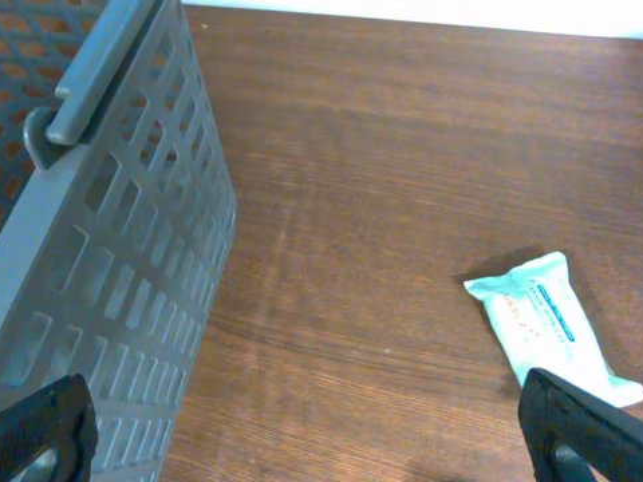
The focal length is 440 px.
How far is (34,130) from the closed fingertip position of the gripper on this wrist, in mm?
121

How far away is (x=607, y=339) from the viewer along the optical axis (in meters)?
0.363

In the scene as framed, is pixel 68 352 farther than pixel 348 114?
No

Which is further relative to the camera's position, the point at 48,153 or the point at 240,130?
the point at 240,130

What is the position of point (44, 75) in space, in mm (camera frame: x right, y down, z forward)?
(-237, -142, 364)

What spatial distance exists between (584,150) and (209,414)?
0.437 meters

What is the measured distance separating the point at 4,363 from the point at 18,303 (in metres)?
0.023

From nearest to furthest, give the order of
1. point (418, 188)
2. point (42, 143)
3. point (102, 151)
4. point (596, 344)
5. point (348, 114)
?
point (42, 143), point (102, 151), point (596, 344), point (418, 188), point (348, 114)

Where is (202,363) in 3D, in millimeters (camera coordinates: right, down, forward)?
(-107, 110, 387)

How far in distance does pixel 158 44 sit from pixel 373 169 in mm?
284

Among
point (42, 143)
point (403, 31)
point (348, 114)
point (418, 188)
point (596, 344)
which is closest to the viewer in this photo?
point (42, 143)

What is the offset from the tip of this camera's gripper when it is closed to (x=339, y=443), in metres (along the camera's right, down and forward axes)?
(0.018, 0.130, 0.254)

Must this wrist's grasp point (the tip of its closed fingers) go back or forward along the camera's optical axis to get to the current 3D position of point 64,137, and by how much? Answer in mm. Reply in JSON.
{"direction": "forward", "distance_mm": 45}

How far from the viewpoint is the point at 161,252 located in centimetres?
26.1

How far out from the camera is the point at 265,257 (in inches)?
16.75

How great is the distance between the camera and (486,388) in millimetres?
356

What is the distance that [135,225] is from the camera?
0.727 ft

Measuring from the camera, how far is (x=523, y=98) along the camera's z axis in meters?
0.474

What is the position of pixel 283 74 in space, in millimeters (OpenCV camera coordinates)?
(-46, -202, 526)

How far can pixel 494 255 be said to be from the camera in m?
0.403

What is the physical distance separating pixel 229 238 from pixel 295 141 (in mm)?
137

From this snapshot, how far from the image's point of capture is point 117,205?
0.198 metres

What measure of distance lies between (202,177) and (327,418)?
21.8cm

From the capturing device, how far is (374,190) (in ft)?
1.460

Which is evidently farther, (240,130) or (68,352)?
(240,130)

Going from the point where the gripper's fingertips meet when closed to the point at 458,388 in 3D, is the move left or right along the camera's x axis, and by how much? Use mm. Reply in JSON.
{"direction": "right", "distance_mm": 116}

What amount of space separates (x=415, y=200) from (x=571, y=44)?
0.270 metres
